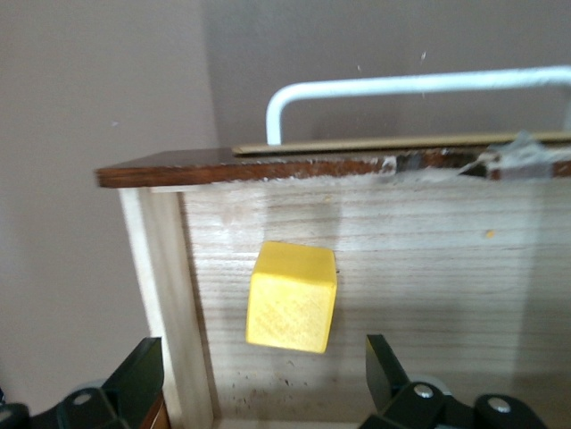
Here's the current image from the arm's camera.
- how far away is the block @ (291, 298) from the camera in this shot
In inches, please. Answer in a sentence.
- Measured from the camera, the block @ (291, 298) is 8.2 in away.
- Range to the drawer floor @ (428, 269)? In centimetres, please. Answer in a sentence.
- The estimated depth of the drawer floor @ (428, 269) from the camera is 25.2 cm.
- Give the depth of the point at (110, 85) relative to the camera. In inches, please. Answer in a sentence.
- Relative to the camera, the point at (110, 85) sits at a depth of 13.0 in.
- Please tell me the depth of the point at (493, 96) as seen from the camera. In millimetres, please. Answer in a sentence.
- Measured from the camera, the point at (493, 96) is 304 mm away.
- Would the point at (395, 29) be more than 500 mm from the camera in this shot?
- No
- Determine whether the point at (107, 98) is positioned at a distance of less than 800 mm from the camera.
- Yes
